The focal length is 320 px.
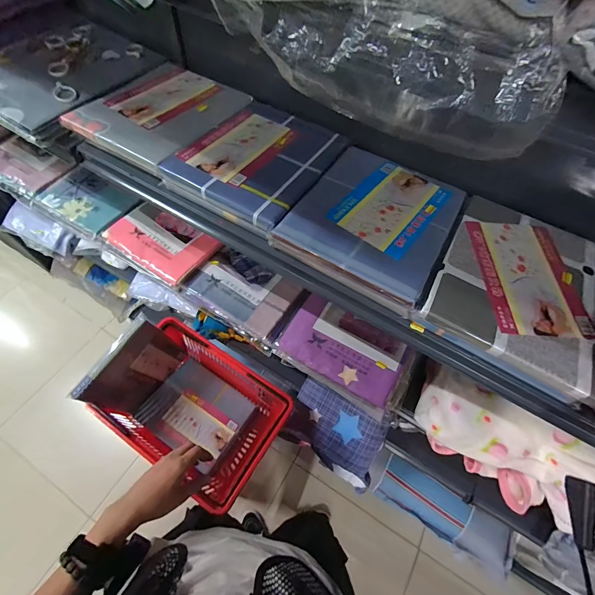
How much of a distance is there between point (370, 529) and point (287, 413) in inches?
33.81

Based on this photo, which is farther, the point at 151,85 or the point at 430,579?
the point at 430,579

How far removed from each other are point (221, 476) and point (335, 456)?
1.152ft

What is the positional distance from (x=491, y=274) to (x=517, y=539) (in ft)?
3.539

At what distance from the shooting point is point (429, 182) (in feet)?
1.900

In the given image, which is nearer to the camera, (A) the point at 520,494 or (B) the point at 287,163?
(B) the point at 287,163

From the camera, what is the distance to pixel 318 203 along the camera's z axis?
0.532 meters

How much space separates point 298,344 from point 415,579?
1.132 m

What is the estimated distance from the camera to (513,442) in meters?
0.620

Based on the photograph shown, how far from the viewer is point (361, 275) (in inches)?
18.29

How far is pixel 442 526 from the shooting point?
1.059 metres

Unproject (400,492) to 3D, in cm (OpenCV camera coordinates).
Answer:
(36.5, 68.8, 112.2)

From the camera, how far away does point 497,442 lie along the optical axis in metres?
0.625

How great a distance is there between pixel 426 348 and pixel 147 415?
842 millimetres

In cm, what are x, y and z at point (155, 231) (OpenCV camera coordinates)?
(-38.8, -17.9, 86.7)

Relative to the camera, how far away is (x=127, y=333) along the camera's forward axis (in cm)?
82.8

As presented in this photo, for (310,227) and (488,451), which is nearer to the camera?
(310,227)

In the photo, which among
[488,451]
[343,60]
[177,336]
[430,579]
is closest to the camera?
[343,60]

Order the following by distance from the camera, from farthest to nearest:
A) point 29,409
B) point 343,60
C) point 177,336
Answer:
point 29,409
point 177,336
point 343,60

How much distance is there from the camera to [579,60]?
166mm

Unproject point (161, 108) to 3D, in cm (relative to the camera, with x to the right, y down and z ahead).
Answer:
(-27.5, -38.2, 64.2)

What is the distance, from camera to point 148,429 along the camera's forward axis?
0.939 meters

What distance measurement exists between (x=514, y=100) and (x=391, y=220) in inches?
12.98
